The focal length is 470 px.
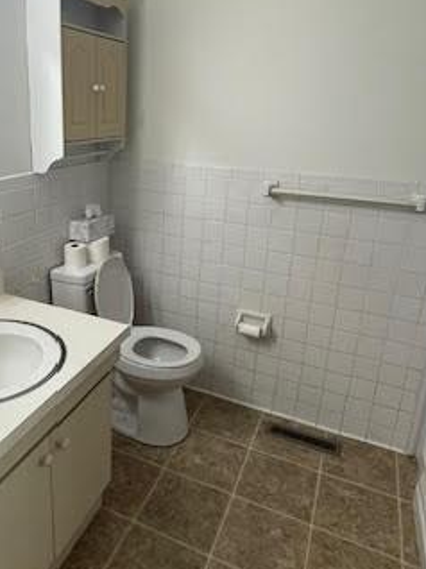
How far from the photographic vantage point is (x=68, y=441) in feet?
4.42

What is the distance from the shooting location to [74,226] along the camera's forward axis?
1.98 m

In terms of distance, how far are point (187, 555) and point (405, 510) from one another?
2.88 feet

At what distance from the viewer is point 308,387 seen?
7.78 ft

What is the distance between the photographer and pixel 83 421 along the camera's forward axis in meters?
1.42

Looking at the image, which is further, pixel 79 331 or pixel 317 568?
pixel 317 568

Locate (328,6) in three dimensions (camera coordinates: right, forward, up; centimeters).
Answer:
(44, 183, 109)

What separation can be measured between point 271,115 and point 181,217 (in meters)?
0.62

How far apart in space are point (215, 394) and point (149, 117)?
1.46m

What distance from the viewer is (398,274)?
6.82ft

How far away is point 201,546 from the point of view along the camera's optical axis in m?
1.73

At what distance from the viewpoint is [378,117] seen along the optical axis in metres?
1.91

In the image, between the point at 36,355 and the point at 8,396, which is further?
the point at 36,355

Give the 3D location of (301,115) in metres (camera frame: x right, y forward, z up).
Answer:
(0.35, 1.99, 0.72)

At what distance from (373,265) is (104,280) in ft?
3.78

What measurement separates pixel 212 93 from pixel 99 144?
1.82 feet

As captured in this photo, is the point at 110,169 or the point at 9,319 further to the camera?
the point at 110,169

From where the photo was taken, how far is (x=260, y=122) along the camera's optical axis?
6.70 ft

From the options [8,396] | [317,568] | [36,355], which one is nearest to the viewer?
[8,396]

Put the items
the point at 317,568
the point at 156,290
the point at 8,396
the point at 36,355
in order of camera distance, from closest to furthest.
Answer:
the point at 8,396 < the point at 36,355 < the point at 317,568 < the point at 156,290

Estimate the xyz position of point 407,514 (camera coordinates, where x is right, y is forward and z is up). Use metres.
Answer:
(0.70, 2.03, -0.85)

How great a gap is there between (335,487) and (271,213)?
1.15 m

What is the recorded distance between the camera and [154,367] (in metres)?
1.97
